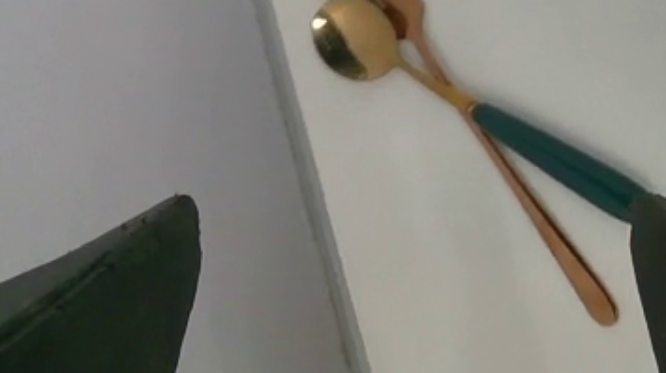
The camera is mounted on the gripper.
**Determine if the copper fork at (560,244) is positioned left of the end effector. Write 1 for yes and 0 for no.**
0

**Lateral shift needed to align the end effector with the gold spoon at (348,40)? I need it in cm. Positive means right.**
-3.2

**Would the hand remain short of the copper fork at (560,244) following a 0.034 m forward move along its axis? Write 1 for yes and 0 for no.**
1

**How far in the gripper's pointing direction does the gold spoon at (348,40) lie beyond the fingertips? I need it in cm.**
16.7

